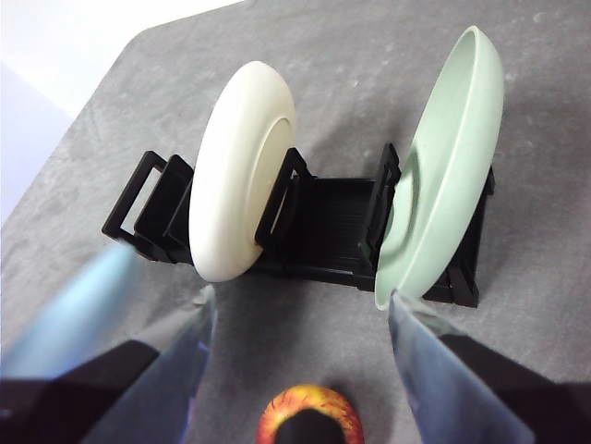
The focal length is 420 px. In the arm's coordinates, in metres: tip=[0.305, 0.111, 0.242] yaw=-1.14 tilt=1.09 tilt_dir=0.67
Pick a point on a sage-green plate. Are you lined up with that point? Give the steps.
Sage-green plate: at (436, 226)
Spot straight below the gripper: (431, 440)
Offset right in the image: about 0.043 m
Offset up in the image: about 0.066 m
Image right, in the arm's axes = (cos(yaw), sin(yaw)) = (cos(-1.14), sin(-1.14)) = (0.418, -0.909)
Image up, in the arm's axes = (-sin(yaw), cos(yaw)) = (0.909, 0.418)
Move = offset right * image right + offset up * image up = 0.043 * (0.418, -0.909) + 0.066 * (0.909, 0.418) = (0.078, -0.011) m
Goal = tip + move = (0.305, 0.111) + (0.078, -0.011) = (0.383, 0.100) m
Length of the move = sqrt(0.078^2 + (-0.011)^2) = 0.079 m
Lined up (within 0.02 m)? 0.079 >= 0.02, so no
